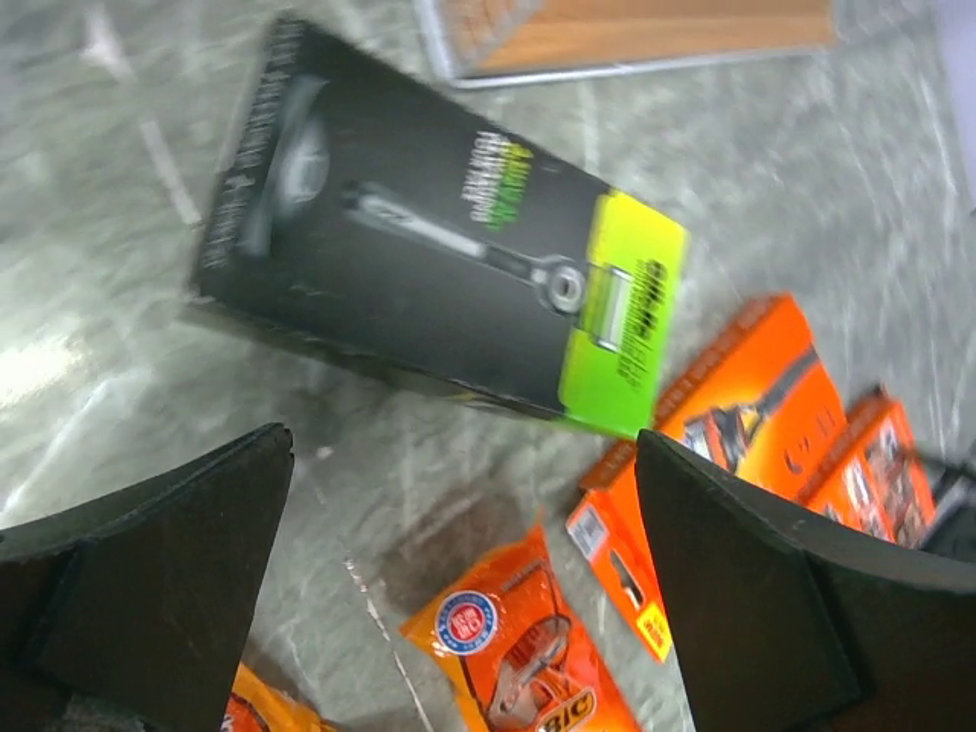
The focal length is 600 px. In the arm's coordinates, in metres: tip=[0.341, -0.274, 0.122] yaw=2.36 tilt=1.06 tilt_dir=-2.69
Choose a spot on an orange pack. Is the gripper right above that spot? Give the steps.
Orange pack: at (520, 659)
Going straight down, the gripper lands at: (341, 431)
Gap right in the picture ≈ 0.075 m
Gap up in the picture ≈ -0.097 m
Picture right, in the arm's axes = (cos(yaw), sin(yaw)) = (cos(2.36), sin(2.36)) = (-0.710, 0.704)
Picture up, in the arm's axes = (-sin(yaw), cos(yaw)) = (-0.704, -0.710)
Move = gap right × picture right + gap up × picture up = 0.075 × (-0.710, 0.704) + (-0.097) × (-0.704, -0.710) = (0.015, 0.122) m
Goal = tip + move = (0.341, -0.274) + (0.015, 0.122) = (0.356, -0.152) m
Distance to move = √(0.015² + 0.122²) = 0.123 m
Lined up (within 0.02 m)? 0.123 ≥ 0.02, so no
